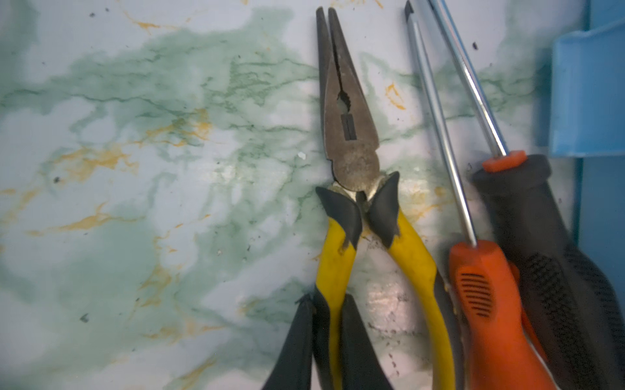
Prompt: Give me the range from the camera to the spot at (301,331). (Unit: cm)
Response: 7.1

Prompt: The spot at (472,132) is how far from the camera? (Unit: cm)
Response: 10.1

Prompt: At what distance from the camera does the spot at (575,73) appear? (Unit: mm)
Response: 91

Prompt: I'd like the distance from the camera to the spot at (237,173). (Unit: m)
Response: 0.093

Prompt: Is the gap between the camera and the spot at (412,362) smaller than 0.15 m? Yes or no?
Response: Yes

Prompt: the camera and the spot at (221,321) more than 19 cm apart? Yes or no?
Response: No

